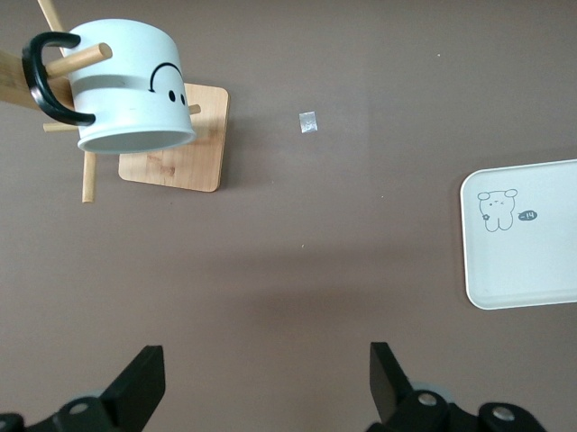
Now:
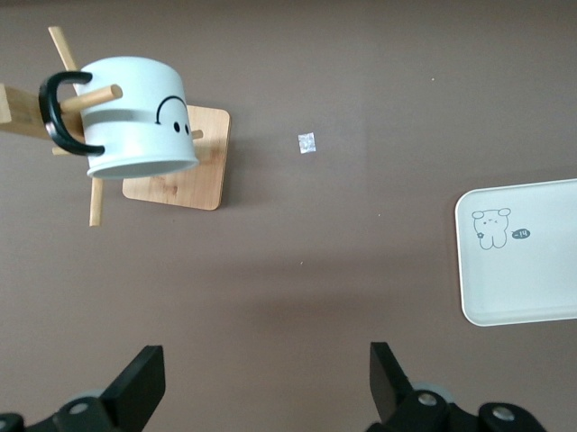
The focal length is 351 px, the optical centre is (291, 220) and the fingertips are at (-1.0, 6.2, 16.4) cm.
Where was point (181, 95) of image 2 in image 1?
[176, 63]
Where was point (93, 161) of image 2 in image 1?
[83, 131]
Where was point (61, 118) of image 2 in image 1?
[48, 83]
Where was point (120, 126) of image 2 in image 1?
[111, 93]
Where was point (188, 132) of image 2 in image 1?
[185, 102]
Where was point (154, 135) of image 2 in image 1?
[148, 103]
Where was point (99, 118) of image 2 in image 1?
[89, 84]
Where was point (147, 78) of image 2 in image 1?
[139, 43]
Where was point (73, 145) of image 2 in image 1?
[61, 112]
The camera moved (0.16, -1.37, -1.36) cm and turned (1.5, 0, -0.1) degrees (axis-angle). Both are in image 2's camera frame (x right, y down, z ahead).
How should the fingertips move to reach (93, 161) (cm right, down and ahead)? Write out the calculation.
In image 1: (83, 131)
Lens distortion: small
Corrected for the turn = (83, 131) rotated by (-1.5, 0, 0.1) degrees = (84, 140)
Parallax in y = 140 - 161 = -21 px
Pixels from centre = 140 - 220 = -80 px
Depth = (focal length × move down - pixels from centre × move ahead) / parallax = (351 × (-1.37) - (-80) × (-1.36)) / (-21) = (-480.87 - 108.8) / (-21) = -589.67 / (-21) = 28.1 cm
Right of the camera ≈ -16.0 cm
Down from the camera ≈ -4.7 cm
Offset = (right, down, depth) - fingertips = (-16.0, -4.7, 28.1) - (-1.0, 6.2, 16.4) = (-15.0, -10.9, 11.7) cm
Would the fingertips close on that exact spot? no
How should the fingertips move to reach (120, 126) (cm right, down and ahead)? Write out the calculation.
In image 1: (111, 93)
Lens distortion: small
Corrected for the turn = (111, 93) rotated by (-1.5, 0, 0.1) degrees = (113, 103)
Parallax in y = 103 - 126 = -23 px
Pixels from centre = 103 - 220 = -117 px
Depth = (focal length × move down - pixels from centre × move ahead) / parallax = (351 × (-1.37) - (-117) × (-1.36)) / (-23) = (-480.87 - 159.12) / (-23) = -639.99 / (-23) = 27.8 cm
Right of the camera ≈ -13.7 cm
Down from the camera ≈ -7.5 cm
Offset = (right, down, depth) - fingertips = (-13.7, -7.5, 27.8) - (-1.0, 6.2, 16.4) = (-12.7, -13.7, 11.4) cm
Would the fingertips close on that exact spot? no
